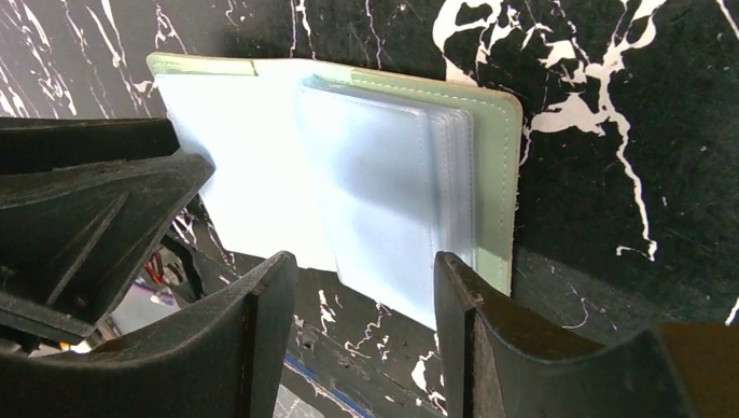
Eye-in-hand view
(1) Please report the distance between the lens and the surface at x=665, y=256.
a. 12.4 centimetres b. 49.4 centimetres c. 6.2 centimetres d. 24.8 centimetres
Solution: a.
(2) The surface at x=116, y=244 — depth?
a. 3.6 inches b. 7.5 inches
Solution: b.
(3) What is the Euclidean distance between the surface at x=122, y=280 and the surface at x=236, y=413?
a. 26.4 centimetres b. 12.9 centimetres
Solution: b.
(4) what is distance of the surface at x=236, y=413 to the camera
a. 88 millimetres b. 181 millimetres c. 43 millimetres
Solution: a.
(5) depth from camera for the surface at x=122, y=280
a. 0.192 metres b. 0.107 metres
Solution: a.
